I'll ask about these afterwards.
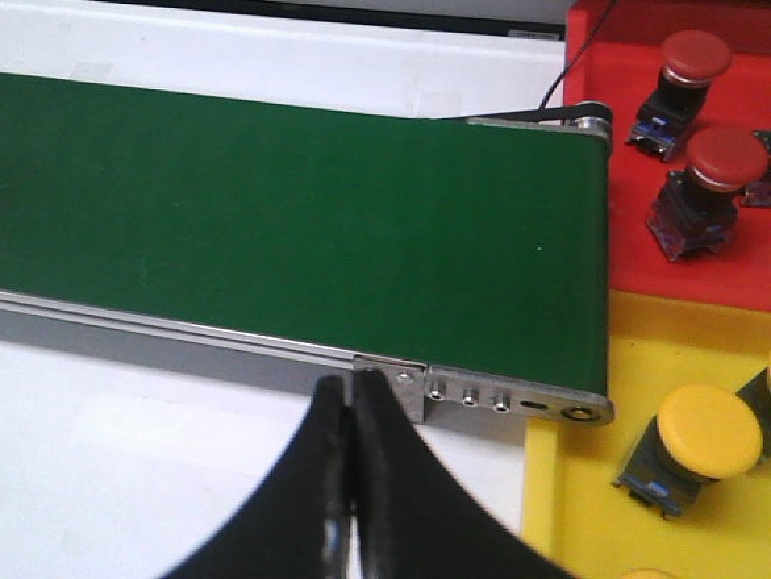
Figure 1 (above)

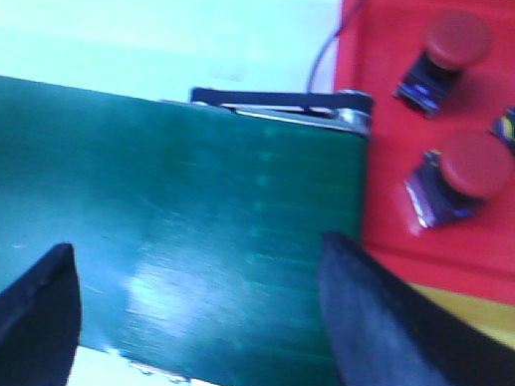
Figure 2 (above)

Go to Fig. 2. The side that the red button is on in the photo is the right.
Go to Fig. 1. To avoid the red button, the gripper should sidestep left.
